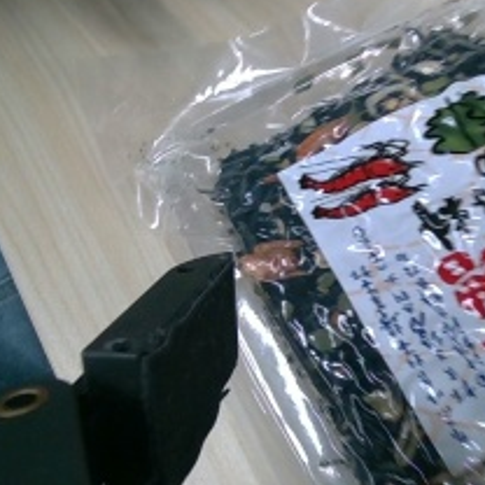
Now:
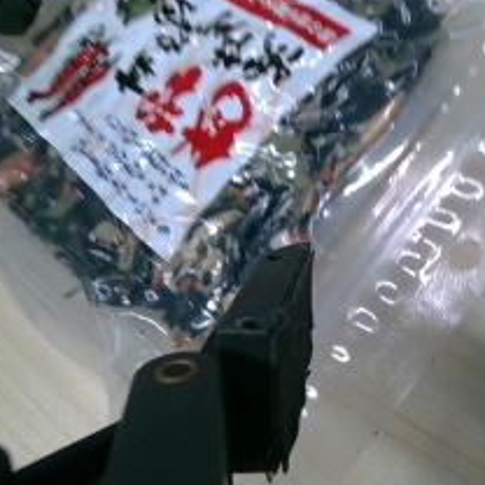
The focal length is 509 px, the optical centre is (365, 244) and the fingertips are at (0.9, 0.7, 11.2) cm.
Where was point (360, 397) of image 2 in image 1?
out of view
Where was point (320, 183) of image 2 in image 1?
out of view
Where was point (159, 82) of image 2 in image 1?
[474, 247]
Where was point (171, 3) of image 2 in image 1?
out of view
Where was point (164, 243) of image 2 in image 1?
[456, 453]
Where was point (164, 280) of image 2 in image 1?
out of view
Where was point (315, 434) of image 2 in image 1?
out of view
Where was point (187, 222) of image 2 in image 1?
out of view
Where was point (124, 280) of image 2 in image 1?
[402, 482]
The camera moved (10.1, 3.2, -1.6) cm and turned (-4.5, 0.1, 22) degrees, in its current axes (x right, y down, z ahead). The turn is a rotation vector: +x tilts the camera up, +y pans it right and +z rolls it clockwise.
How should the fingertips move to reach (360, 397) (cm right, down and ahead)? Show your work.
Match in image 1: out of view, so can't triangulate
Depth ≈ 13.2 cm
Right of the camera = (x - centre x) × depth / focal length = (360 - 365) × 13.2 / 509 = -0.1 cm
Down from the camera = (y - centre y) × depth / focal length = (397 - 244) × 13.2 / 509 = 4.0 cm
From the fingertips = (right, down, depth) - fingertips = (-0.1, 4.0, 13.2) - (0.9, 0.7, 11.2) = (-1.0, 3.3, 2.0) cm
Between the fingers? no
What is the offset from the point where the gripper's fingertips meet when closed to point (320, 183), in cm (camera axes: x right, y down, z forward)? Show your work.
Match in image 1: out of view, so can't triangulate
Depth ≈ 14.8 cm
Right of the camera = (x - centre x) × depth / focal length = (320 - 365) × 14.8 / 509 = -1.3 cm
Down from the camera = (y - centre y) × depth / focal length = (183 - 244) × 14.8 / 509 = -1.8 cm
From the fingertips = (right, down, depth) - fingertips = (-1.3, -1.8, 14.8) - (0.9, 0.7, 11.2) = (-2.2, -2.5, 3.6) cm
Between the fingers? no
